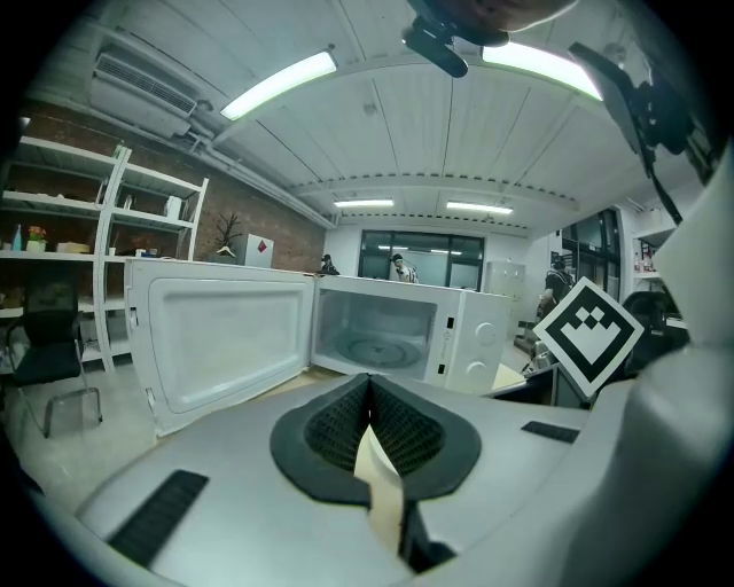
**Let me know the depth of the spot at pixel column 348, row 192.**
352 cm

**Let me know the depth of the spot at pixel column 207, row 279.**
19 cm

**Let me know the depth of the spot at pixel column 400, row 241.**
490 cm

